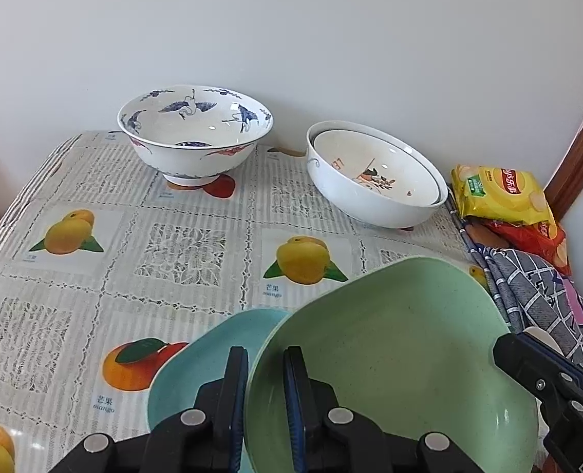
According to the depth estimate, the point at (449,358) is 149 mm from the camera.
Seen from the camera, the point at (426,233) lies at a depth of 418 mm.
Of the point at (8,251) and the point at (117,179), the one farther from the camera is the point at (117,179).
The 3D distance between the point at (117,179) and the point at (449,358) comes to 383 mm.
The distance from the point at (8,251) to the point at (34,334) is 117 mm.
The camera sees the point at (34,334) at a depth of 189 mm.
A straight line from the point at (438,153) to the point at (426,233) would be 196 mm long.
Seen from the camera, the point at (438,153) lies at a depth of 519 mm.
